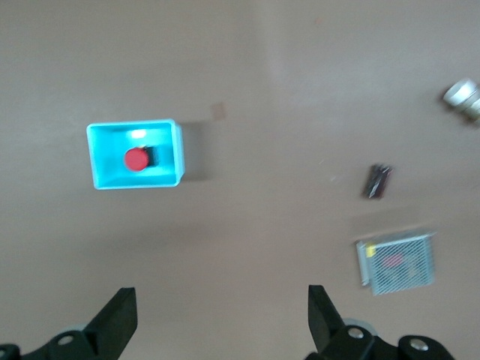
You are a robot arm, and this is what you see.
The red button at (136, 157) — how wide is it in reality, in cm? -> 3.8 cm.
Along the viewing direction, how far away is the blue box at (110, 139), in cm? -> 54.2 cm.
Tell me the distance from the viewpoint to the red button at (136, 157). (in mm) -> 473 mm.
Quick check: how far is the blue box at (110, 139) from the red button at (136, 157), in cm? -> 10.9 cm.
